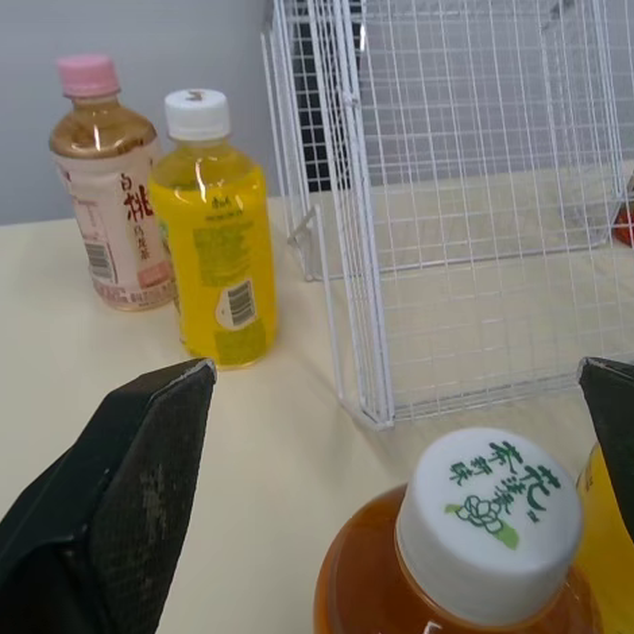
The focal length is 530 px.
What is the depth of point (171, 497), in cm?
7.5
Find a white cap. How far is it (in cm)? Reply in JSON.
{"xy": [491, 513], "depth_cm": 8.6}
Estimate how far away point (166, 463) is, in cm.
7.4
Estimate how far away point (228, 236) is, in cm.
27.3
